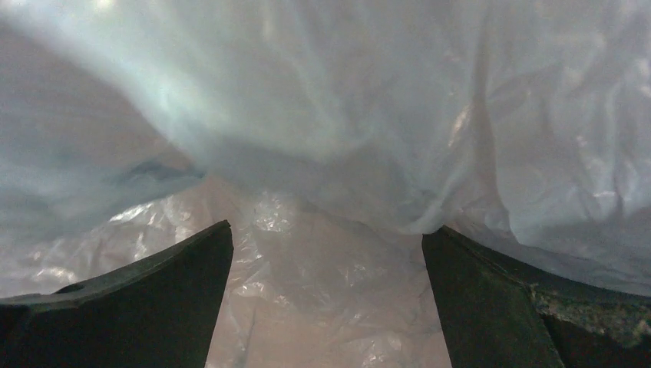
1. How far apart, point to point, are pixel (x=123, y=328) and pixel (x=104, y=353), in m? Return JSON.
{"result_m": 0.006}
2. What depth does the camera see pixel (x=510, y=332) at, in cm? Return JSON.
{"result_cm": 7.6}
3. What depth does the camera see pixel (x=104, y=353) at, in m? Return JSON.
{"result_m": 0.066}
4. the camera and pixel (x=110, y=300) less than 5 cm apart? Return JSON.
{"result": false}
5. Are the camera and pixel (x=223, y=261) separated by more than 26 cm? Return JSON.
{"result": false}
